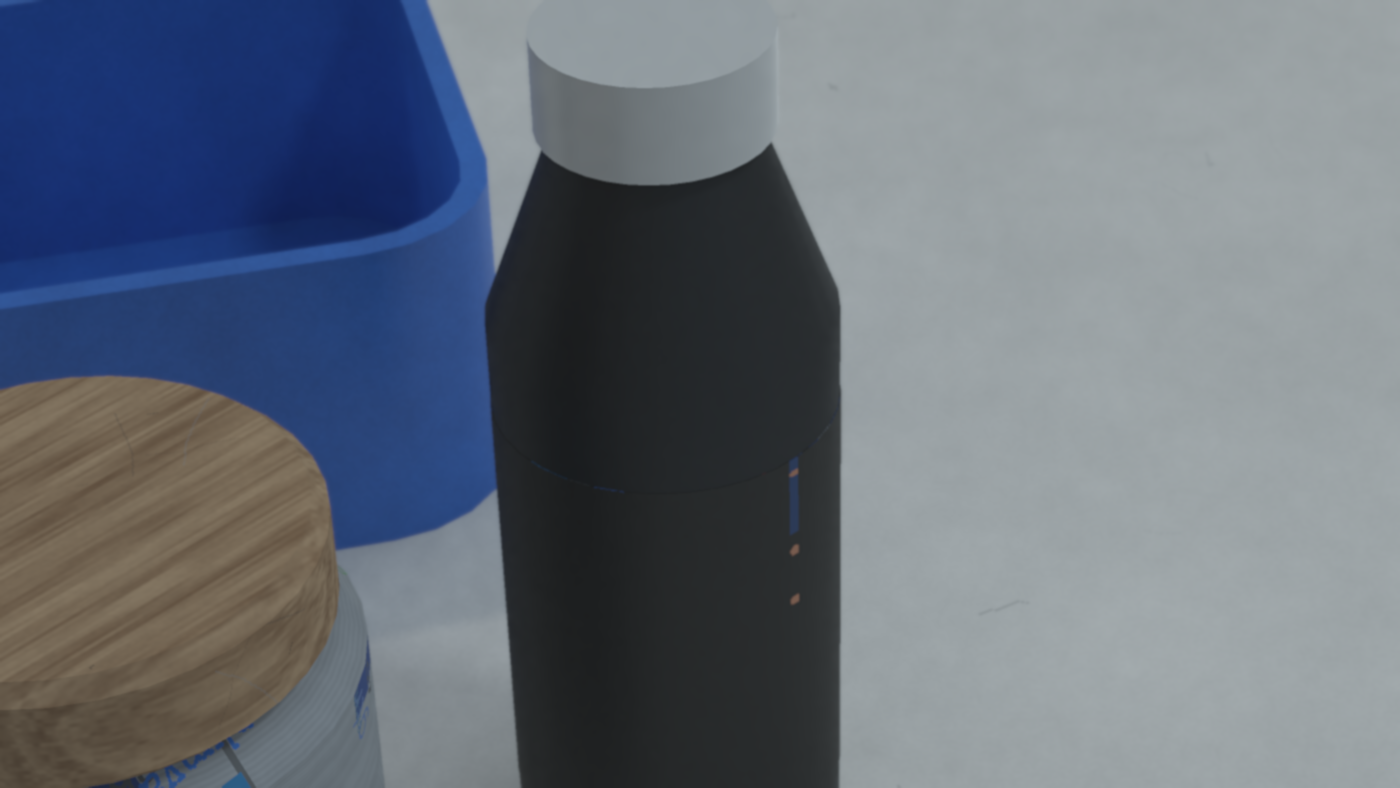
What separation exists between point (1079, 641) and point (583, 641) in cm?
10.7

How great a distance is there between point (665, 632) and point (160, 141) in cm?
20.7

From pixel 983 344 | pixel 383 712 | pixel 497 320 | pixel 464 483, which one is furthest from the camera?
pixel 983 344

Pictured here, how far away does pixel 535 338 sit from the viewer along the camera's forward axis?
372 millimetres

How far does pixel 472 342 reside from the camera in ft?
1.59

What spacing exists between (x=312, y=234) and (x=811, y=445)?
0.680 feet

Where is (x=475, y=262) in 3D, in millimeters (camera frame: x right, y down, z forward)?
(-35, -21, 480)

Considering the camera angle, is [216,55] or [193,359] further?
[216,55]

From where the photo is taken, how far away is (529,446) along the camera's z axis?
380 millimetres

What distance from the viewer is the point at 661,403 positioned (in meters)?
0.37

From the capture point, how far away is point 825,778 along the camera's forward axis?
41.8 centimetres

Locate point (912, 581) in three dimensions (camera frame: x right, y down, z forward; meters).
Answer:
(0.034, 0.030, 0.483)

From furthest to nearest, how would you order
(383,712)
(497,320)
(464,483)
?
(464,483) > (383,712) > (497,320)

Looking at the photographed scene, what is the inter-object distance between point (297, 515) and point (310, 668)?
0.02 m

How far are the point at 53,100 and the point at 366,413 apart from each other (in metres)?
0.11

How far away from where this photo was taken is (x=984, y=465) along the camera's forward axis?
508mm

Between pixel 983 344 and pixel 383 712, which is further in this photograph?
pixel 983 344

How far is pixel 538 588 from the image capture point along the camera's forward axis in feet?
1.29

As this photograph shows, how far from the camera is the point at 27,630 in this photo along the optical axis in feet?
1.04

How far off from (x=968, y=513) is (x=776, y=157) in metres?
0.14

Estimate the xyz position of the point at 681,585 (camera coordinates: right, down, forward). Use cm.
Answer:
(-0.2, 2.4, 38.3)

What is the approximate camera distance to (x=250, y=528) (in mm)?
331

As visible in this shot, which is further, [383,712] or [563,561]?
[383,712]
